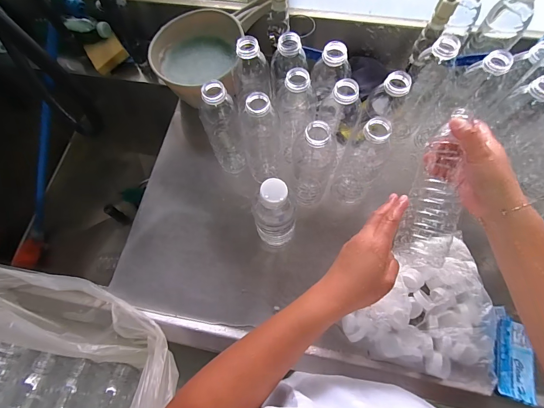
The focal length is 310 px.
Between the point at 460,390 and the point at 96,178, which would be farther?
the point at 96,178

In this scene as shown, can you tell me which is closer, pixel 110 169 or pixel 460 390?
pixel 460 390

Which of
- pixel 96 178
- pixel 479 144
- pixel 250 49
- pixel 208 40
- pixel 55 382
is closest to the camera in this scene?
pixel 479 144

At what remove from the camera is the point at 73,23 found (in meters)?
0.643

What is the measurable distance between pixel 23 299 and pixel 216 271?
13.36 inches

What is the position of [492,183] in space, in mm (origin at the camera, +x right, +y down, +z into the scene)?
(248, -23, 349)

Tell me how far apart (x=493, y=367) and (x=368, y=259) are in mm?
285

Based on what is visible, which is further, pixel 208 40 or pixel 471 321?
pixel 208 40

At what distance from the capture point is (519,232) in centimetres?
33.5

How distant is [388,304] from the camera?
0.454 m

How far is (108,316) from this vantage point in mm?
492

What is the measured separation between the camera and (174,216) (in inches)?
21.91

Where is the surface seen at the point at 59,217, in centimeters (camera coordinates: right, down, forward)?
(-68.0, 4.3, 97.1)

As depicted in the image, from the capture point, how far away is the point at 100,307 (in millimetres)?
500

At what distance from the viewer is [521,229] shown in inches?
13.19

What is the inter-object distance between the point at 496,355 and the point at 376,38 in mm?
624

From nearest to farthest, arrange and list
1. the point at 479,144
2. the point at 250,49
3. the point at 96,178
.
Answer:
the point at 479,144 < the point at 250,49 < the point at 96,178

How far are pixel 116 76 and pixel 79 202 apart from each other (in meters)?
0.528

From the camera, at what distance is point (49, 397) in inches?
18.48

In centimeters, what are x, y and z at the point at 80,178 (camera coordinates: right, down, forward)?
(-64.7, -8.8, 102.4)

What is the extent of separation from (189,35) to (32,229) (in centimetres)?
76.3

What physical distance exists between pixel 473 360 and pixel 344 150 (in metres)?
0.374

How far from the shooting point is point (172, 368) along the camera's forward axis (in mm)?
441
